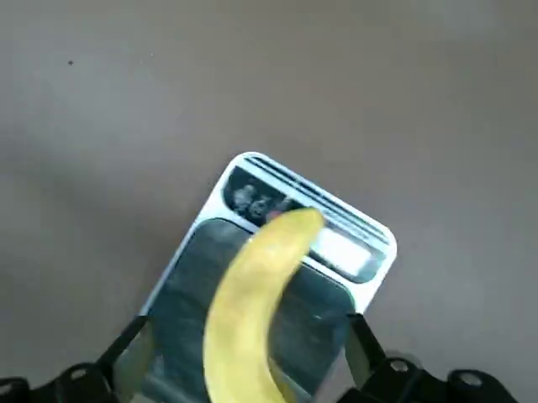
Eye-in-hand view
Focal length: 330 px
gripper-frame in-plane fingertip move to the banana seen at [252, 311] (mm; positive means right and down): (-3, 23)
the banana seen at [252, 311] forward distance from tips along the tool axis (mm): 55
